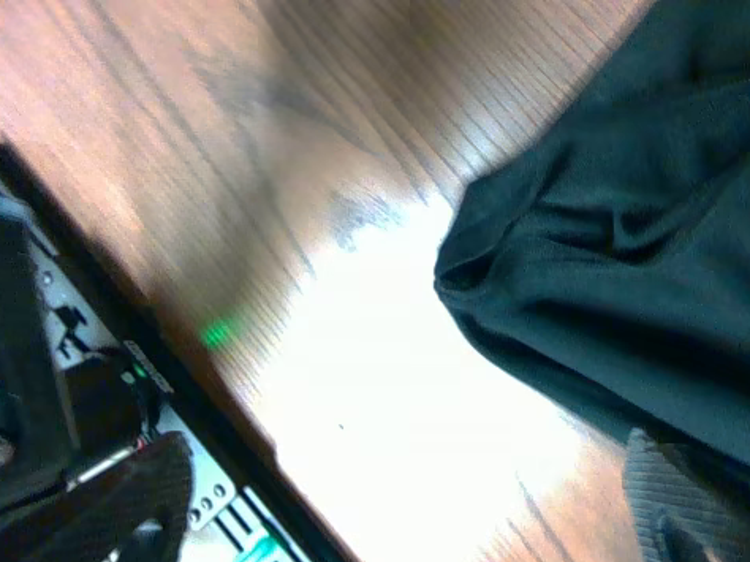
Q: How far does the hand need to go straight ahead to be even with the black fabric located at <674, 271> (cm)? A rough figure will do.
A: about 11 centimetres
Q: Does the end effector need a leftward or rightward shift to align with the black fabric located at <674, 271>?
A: right
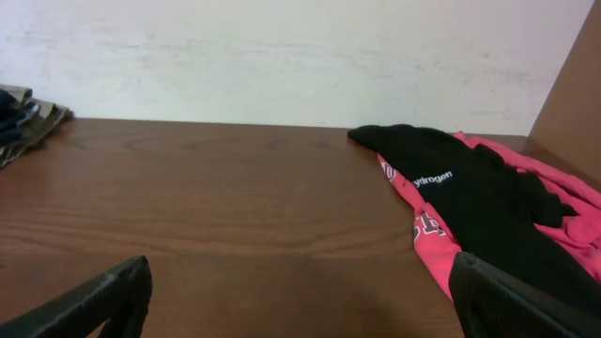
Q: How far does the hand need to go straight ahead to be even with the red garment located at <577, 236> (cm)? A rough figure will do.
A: about 21 centimetres
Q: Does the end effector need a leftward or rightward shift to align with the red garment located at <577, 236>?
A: right
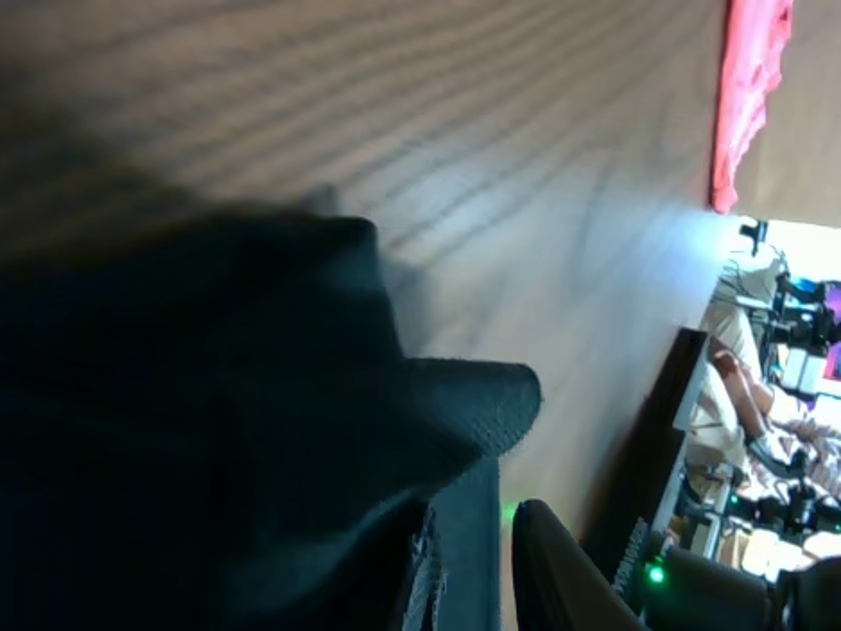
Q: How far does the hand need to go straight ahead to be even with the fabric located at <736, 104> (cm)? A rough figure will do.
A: about 33 centimetres
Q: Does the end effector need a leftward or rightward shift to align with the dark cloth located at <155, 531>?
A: left
